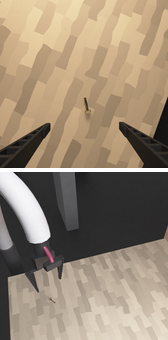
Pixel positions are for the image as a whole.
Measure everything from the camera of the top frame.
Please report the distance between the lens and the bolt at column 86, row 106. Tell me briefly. The depth is 0.252 m.
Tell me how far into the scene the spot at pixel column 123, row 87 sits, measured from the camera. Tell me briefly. Looks like 0.268 m.
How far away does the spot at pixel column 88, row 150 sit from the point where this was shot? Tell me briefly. 0.260 m.
